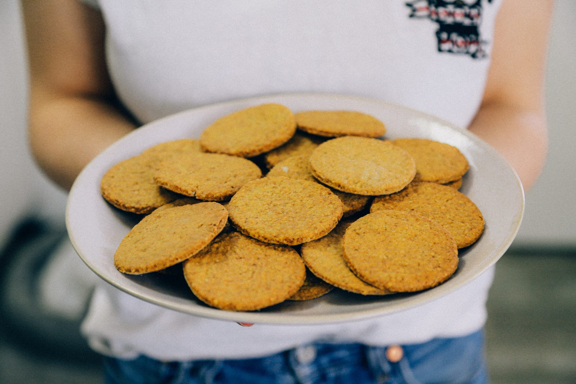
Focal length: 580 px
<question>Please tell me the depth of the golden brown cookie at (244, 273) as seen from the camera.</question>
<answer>About 0.323 metres.</answer>
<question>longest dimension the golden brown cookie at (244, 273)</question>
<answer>Roughly 0.067 metres at its longest.</answer>
